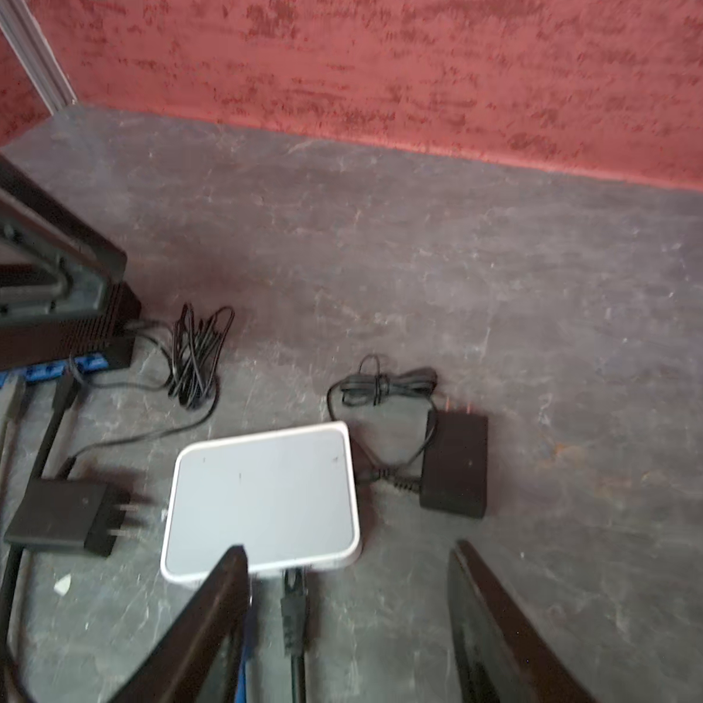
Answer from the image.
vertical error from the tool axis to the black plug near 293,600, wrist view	Down: 10.6 cm
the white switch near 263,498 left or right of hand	Left
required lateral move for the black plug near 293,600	Left
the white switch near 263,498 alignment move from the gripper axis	Left: 4.2 cm; down: 8.2 cm
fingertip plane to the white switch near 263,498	9.6 cm
